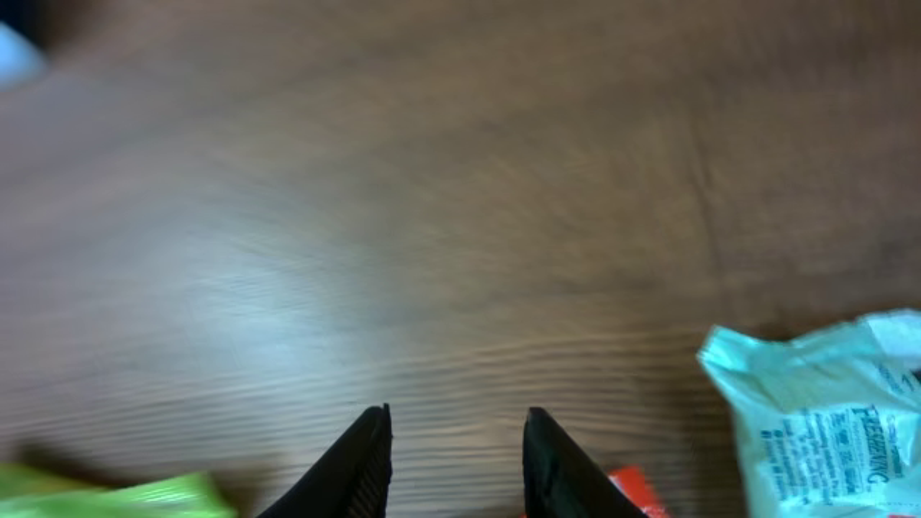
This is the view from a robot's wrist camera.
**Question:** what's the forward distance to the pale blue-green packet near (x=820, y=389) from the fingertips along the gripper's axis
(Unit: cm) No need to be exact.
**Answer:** 1 cm or so.

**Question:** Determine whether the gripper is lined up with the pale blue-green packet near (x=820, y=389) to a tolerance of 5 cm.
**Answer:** No.

